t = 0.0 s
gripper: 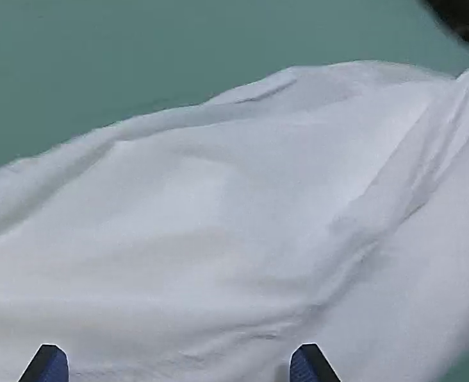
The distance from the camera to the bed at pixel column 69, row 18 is 292mm.
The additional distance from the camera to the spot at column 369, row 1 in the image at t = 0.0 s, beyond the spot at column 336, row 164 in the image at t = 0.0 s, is 285mm.
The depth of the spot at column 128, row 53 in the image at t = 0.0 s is 272mm.
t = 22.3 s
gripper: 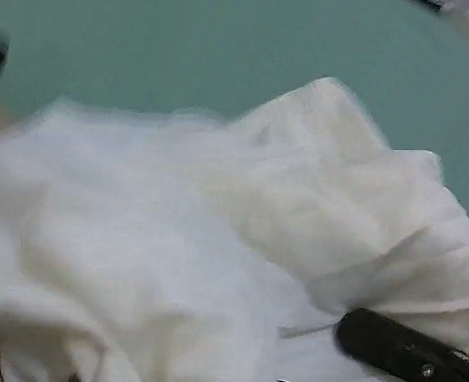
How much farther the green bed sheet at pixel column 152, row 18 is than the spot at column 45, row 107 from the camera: 113mm.
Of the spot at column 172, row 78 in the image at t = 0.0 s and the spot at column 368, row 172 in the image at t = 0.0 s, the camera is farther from the spot at column 172, row 78 in the image at t = 0.0 s.
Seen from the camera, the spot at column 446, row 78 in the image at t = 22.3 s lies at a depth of 610mm.
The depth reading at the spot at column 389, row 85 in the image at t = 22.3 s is 439mm.
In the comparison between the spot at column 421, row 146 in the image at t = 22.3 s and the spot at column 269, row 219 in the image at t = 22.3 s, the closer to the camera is the spot at column 269, row 219 in the image at t = 22.3 s.
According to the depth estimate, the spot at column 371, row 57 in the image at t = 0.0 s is 354mm from the camera.
